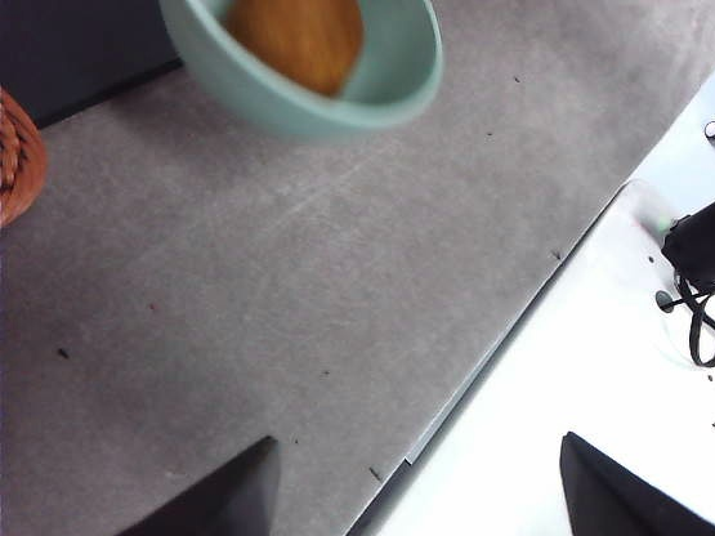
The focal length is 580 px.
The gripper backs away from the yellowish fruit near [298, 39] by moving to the right.
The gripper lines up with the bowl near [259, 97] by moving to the left.
